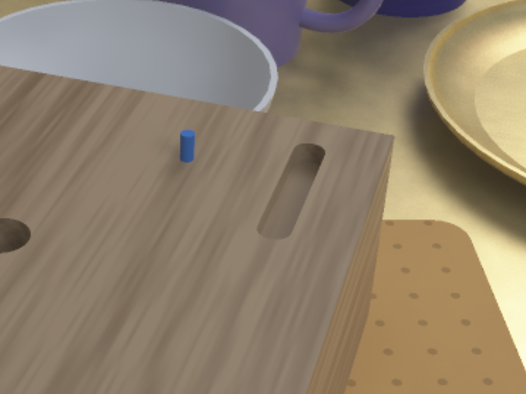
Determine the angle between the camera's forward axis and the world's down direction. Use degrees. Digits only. 56
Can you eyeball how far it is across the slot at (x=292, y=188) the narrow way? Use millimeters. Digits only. 11
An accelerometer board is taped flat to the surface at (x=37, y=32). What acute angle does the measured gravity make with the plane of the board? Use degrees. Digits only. 25
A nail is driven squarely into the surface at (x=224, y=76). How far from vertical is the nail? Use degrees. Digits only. 51
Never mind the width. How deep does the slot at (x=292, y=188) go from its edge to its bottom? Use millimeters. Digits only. 7
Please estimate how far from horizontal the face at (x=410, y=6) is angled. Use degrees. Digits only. 90
